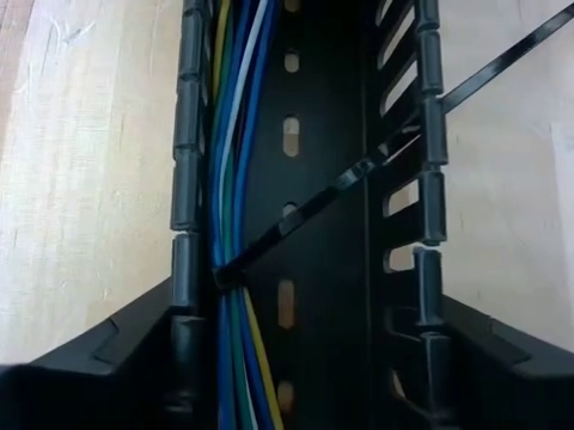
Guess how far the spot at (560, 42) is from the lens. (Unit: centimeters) 12.2 centimeters
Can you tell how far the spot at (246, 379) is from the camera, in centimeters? 8.7 centimeters
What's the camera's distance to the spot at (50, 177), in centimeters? 10.8 centimeters
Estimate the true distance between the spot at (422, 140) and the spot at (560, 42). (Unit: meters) 0.077 meters
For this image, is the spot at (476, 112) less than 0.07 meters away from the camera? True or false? False
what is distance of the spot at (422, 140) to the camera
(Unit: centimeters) 8.1 centimeters
